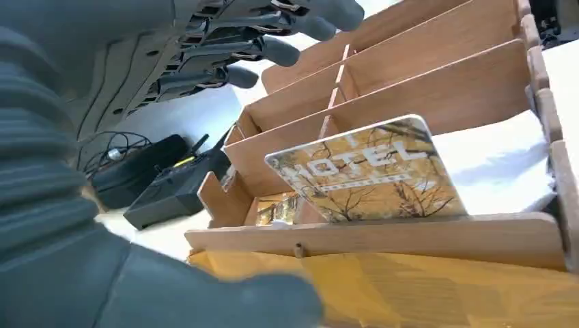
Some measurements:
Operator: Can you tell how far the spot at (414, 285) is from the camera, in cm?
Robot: 11 centimeters
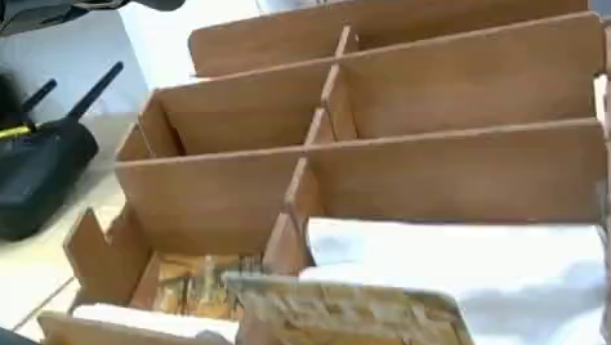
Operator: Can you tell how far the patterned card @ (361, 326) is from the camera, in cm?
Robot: 13 centimeters
